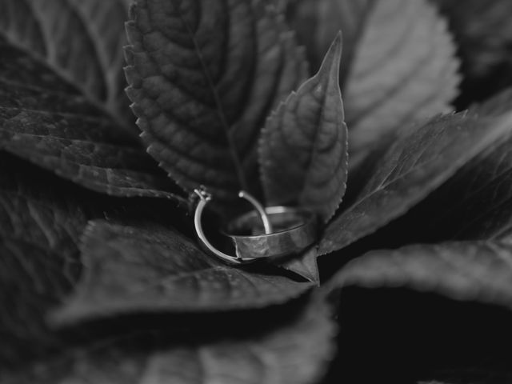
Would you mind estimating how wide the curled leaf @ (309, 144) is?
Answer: 2.1 centimetres
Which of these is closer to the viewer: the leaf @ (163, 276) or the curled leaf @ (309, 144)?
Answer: Pretty sure it's the leaf.
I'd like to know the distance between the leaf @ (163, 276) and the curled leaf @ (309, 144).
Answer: Around 5.9 centimetres.
